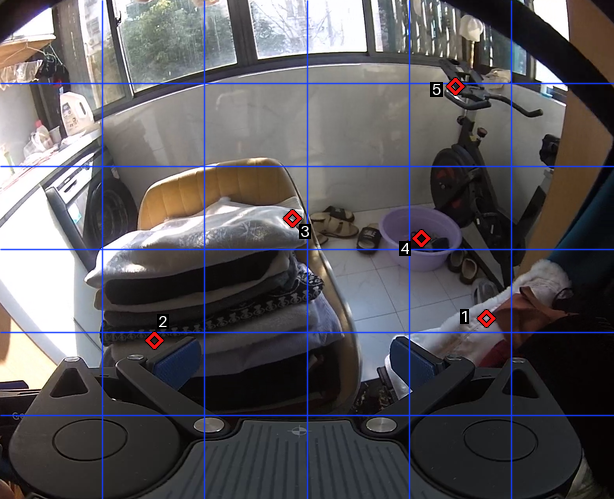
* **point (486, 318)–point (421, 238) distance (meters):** 1.18
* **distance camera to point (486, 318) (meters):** 0.53
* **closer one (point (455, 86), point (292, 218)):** point (292, 218)
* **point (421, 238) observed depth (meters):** 1.65
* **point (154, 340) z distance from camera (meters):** 0.47
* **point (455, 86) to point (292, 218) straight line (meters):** 1.21
